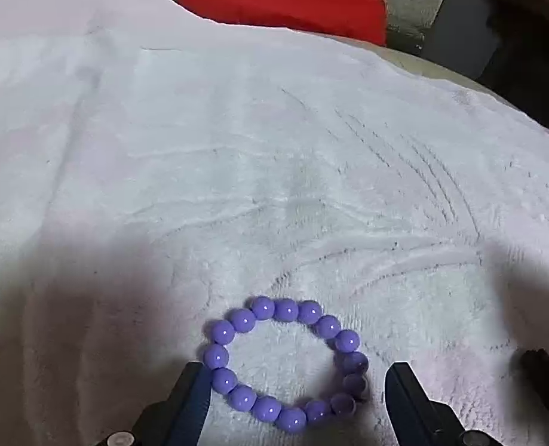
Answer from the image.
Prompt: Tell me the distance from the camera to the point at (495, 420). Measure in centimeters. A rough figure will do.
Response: 12 cm

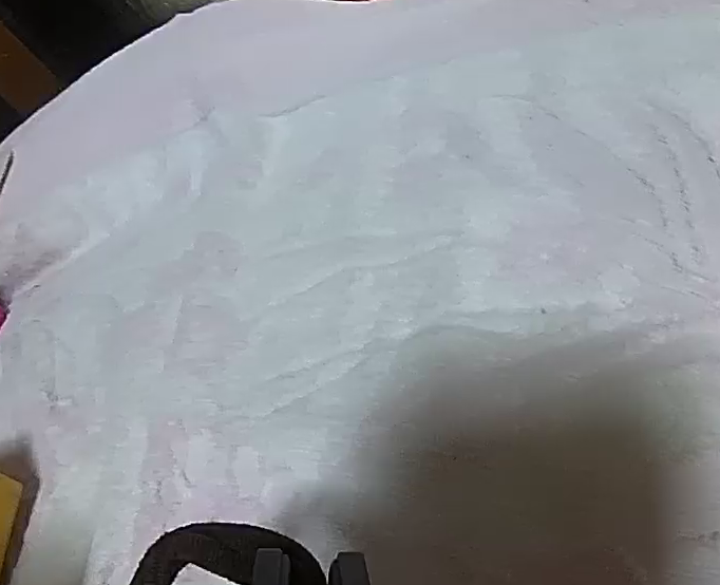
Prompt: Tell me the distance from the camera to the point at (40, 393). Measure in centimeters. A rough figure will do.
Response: 38 cm

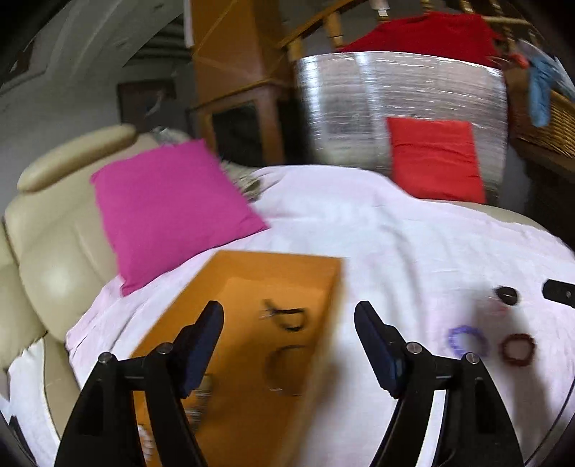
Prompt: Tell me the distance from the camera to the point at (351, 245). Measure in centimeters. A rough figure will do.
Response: 42 cm

